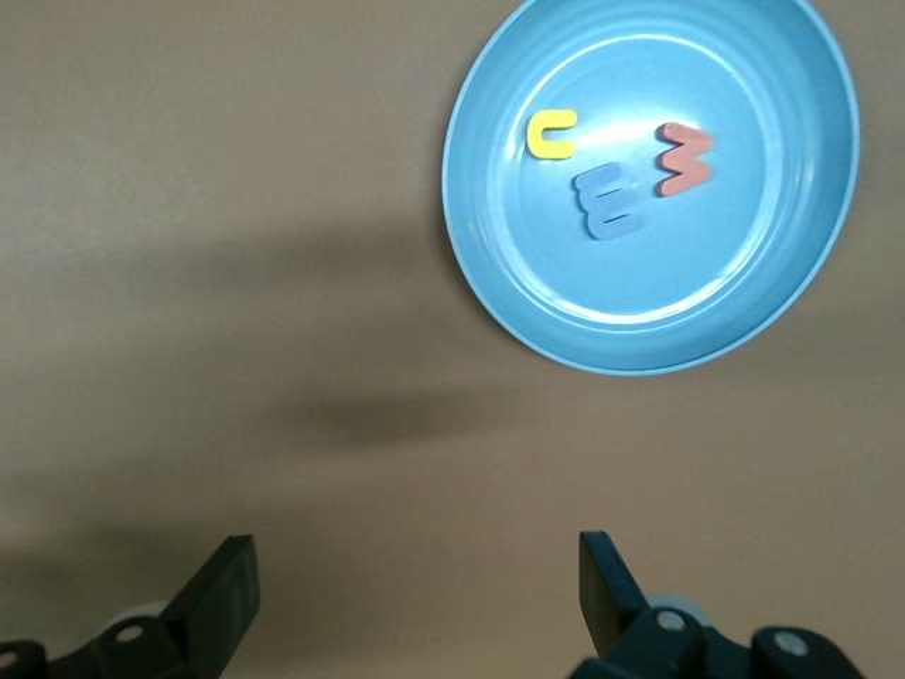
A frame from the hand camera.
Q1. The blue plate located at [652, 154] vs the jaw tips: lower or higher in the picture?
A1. higher

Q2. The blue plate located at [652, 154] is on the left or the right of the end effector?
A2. right

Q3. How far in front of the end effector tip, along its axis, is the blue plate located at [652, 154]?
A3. 0.13 m

